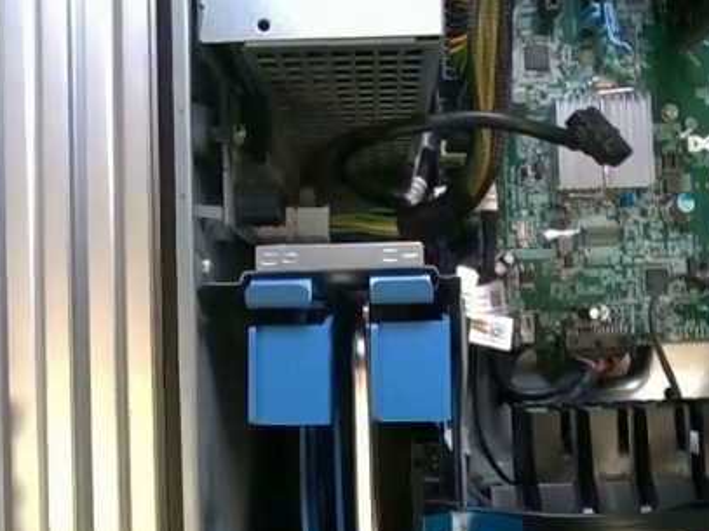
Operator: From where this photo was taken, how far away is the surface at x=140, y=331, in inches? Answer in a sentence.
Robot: The camera sees the surface at x=140, y=331 at a depth of 13.6in.
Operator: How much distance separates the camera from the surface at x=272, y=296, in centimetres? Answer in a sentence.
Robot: The camera sees the surface at x=272, y=296 at a depth of 17.8cm.
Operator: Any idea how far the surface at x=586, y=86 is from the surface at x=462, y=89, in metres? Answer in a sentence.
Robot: The actual distance between the surface at x=586, y=86 and the surface at x=462, y=89 is close to 0.061m.
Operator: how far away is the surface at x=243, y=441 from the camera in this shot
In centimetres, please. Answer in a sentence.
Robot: The surface at x=243, y=441 appears at a camera distance of 22.5cm.
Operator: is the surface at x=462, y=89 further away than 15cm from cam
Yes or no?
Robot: Yes.
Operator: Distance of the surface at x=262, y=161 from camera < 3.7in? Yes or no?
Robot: No.
